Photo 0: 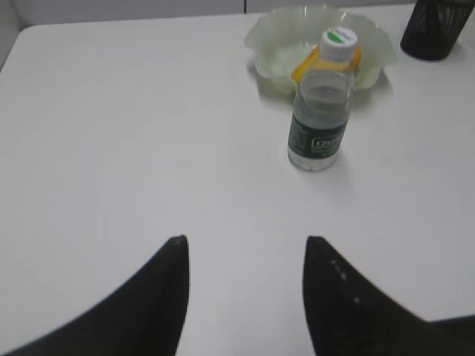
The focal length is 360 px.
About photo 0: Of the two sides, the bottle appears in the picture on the right.
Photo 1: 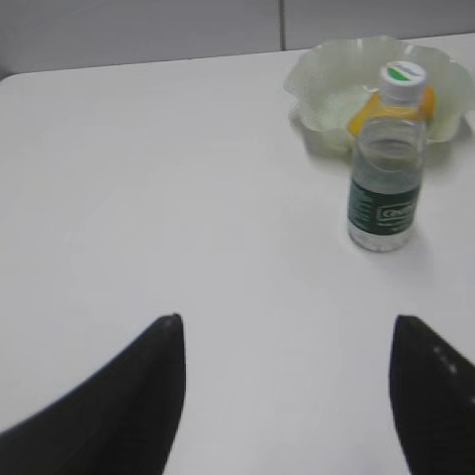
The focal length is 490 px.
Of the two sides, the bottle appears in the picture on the right.
